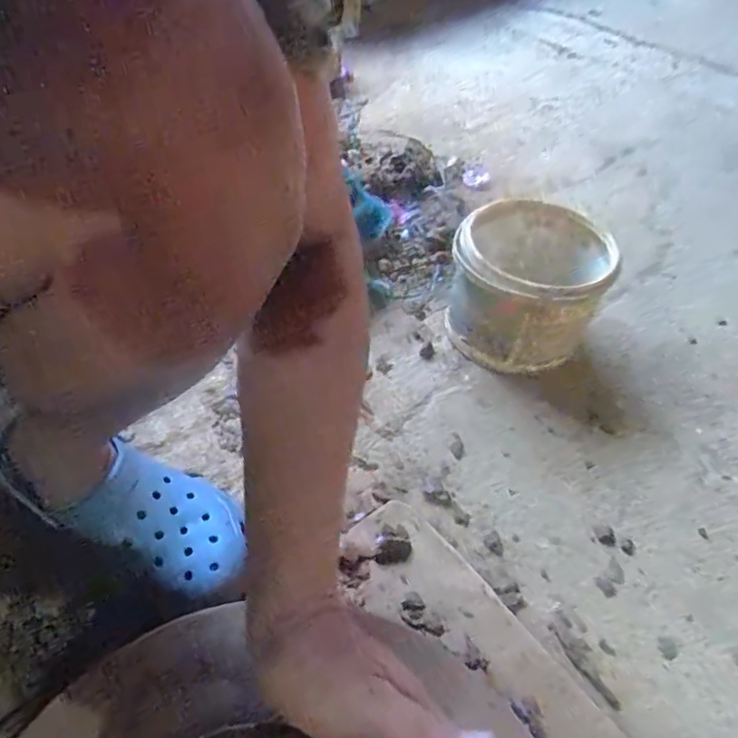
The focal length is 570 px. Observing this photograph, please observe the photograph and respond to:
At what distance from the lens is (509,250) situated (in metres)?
0.79

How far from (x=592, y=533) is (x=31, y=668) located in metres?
0.55

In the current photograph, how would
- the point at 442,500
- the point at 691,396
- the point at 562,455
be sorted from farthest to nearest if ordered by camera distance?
1. the point at 691,396
2. the point at 562,455
3. the point at 442,500

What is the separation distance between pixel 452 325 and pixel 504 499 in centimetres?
23.8

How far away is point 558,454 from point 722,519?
17.0cm

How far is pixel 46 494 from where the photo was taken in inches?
18.89

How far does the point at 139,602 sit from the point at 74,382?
0.25 m

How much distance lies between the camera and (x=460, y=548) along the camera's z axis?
0.56 meters

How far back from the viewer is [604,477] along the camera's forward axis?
0.64m

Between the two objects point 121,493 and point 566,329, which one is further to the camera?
point 566,329

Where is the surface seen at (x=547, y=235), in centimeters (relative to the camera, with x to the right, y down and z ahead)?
(22.3, -16.7, 74.7)

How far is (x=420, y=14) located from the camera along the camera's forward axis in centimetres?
160.5

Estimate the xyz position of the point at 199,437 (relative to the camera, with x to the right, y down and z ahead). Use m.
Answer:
(-0.194, 0.079, 0.631)

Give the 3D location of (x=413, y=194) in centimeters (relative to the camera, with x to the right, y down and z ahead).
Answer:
(7.0, -27.8, 93.9)

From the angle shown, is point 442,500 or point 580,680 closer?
point 580,680

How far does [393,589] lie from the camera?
51.9 centimetres

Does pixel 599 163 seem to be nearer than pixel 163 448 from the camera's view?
No

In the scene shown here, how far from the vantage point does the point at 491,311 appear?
0.67 meters

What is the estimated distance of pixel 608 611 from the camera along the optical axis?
0.54 meters

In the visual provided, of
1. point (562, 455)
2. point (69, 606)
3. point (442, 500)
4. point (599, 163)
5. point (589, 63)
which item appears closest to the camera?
point (69, 606)

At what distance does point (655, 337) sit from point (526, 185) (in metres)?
0.32

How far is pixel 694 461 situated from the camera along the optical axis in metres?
0.66

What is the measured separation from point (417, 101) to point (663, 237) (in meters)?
0.58
